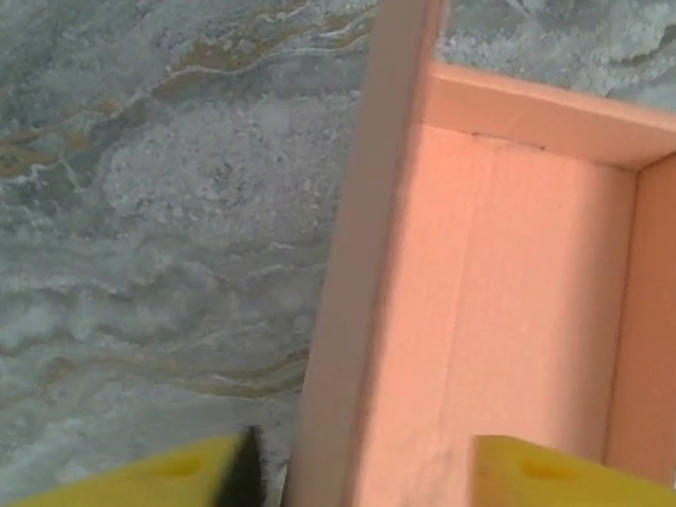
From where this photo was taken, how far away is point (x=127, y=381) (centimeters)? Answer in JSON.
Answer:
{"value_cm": 22.8}
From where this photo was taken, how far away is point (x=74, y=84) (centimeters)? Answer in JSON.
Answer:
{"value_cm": 23.7}
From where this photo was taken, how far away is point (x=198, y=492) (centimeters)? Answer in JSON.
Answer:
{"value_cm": 7.3}
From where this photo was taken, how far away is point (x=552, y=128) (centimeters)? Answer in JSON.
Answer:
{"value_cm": 22.1}
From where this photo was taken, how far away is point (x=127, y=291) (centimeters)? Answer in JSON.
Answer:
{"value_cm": 23.1}
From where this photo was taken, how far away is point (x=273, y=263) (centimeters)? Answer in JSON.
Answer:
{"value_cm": 23.4}
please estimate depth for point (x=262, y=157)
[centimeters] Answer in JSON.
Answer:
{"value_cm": 23.7}
